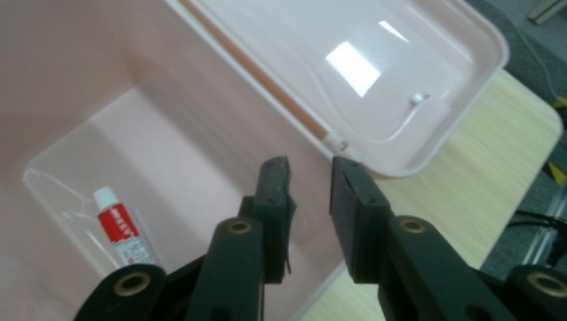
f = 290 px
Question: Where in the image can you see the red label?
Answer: (122, 232)

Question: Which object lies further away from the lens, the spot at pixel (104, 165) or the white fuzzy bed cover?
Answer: no white fuzzy bed cover in view

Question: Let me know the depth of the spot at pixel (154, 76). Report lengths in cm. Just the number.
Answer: 26.6

